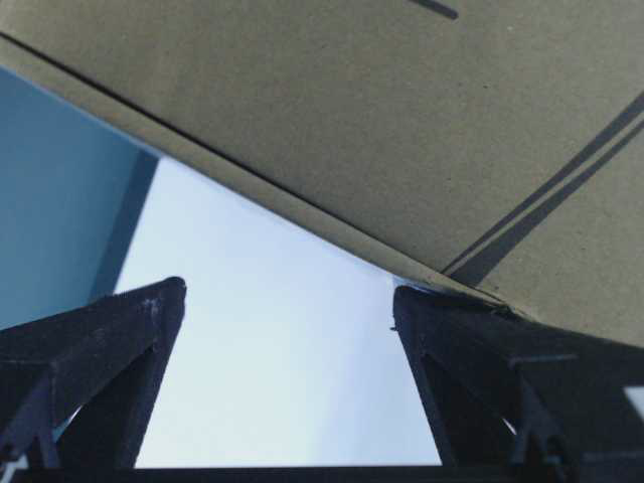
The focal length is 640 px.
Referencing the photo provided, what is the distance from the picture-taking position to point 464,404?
0.13 meters

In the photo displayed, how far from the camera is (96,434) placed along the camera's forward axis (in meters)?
0.12

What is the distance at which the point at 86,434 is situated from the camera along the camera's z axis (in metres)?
0.12

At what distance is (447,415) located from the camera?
0.13 m

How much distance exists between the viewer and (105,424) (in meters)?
0.12

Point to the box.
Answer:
[382,132]

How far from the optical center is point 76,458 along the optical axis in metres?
0.12

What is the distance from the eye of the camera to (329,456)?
0.36m
